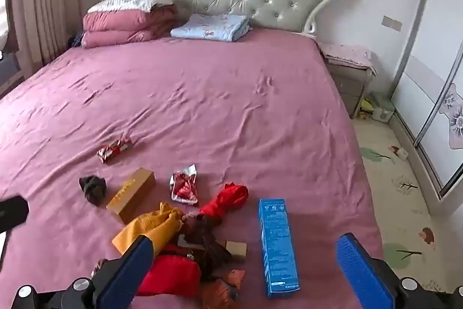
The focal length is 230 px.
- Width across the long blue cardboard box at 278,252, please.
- 48 mm, roughly.
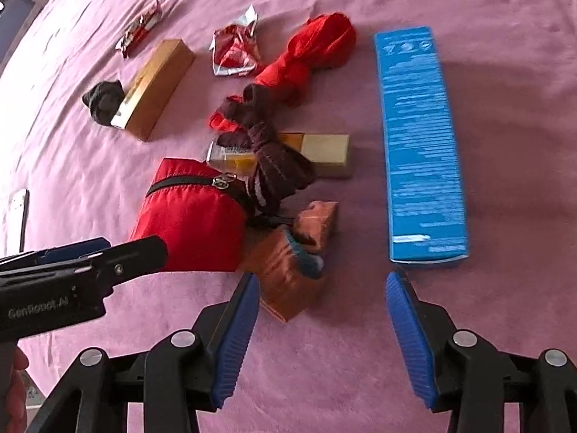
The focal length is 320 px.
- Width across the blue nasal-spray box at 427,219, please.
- 45 mm, roughly.
